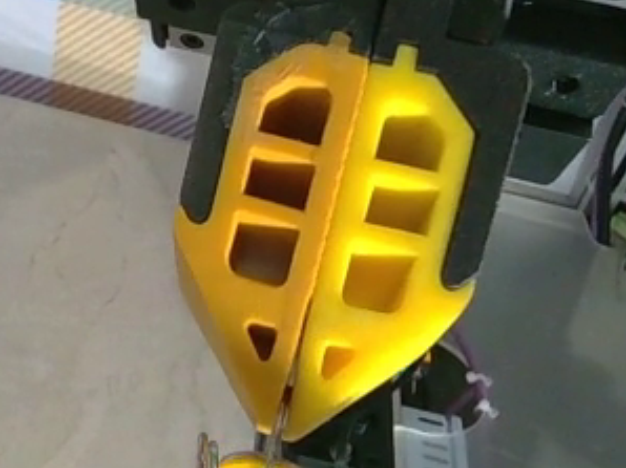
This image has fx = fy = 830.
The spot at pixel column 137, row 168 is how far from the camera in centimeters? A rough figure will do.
72 cm
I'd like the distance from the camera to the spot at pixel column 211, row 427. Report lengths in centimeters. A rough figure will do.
52 cm
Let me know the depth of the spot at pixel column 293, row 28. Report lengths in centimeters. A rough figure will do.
14 cm
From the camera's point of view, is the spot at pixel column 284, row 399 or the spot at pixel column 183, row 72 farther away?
the spot at pixel column 183, row 72
